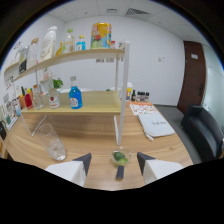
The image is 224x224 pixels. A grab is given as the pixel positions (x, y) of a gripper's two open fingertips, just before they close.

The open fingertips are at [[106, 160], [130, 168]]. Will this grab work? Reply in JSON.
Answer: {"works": true}

